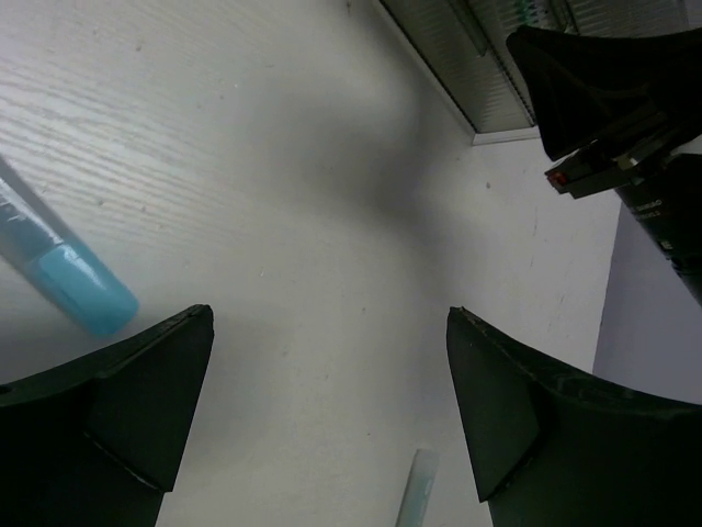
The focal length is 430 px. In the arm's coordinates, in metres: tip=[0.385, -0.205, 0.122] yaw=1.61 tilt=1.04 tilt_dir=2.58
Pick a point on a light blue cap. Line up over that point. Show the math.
Light blue cap: at (69, 273)
Where the gripper would land: (195, 287)
Error right in the picture ≈ -0.060 m
Error up in the picture ≈ 0.012 m
Picture right, in the arm's axes = (cos(yaw), sin(yaw)) = (cos(1.61), sin(1.61)) = (-0.039, 0.999)
Picture up, in the arm's axes = (-sin(yaw), cos(yaw)) = (-0.999, -0.039)
Move = error right × picture right + error up × picture up = -0.060 × (-0.039, 0.999) + 0.012 × (-0.999, -0.039) = (-0.010, -0.060) m
Target = tip + move = (0.385, -0.205) + (-0.010, -0.060) = (0.375, -0.265) m
Distance to move = √((-0.010)² + (-0.060)²) = 0.061 m
Lined up before the move (within 0.02 m)? 0.061 ≥ 0.02, so no
